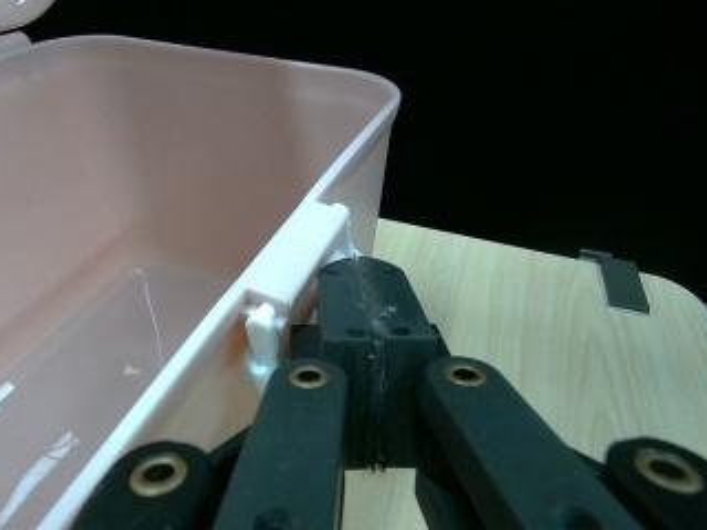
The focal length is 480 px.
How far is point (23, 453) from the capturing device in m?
0.184

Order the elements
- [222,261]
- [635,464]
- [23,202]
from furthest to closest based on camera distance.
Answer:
[222,261] > [23,202] > [635,464]

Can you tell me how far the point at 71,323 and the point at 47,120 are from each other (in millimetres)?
102

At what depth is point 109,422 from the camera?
0.198m

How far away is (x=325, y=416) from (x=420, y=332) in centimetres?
2.4

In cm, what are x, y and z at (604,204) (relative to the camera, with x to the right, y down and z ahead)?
(36.8, -9.0, 73.3)

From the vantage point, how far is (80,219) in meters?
0.234

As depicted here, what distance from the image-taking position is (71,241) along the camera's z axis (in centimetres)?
23.5

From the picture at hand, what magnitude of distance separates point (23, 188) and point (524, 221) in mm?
710

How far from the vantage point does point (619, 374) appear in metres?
0.246

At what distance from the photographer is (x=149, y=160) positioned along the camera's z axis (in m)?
0.234

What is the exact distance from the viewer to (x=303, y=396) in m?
0.064

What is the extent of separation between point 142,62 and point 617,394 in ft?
0.875

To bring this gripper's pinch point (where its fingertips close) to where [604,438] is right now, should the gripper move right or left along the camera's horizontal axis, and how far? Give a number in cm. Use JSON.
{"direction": "right", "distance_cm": 10.8}

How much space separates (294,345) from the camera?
0.274 feet

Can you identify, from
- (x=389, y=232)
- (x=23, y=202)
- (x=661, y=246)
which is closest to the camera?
(x=23, y=202)

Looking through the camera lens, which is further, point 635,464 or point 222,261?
point 222,261

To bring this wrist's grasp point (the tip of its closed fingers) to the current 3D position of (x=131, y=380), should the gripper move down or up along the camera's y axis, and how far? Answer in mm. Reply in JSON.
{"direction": "down", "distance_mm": 47}

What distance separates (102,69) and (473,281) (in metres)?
0.226

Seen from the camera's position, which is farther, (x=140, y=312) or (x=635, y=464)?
(x=140, y=312)

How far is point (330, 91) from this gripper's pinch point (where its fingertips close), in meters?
0.112

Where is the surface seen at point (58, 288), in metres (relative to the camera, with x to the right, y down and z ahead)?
(-0.151, 0.012, 0.234)

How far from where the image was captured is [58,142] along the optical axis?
0.679 feet

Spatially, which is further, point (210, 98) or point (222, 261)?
point (222, 261)

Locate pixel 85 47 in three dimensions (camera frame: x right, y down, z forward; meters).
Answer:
(-0.117, -0.095, 0.200)

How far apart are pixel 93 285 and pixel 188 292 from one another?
0.169ft

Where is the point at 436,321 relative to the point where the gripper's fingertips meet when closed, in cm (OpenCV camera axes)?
(4.3, 2.3, 15.0)
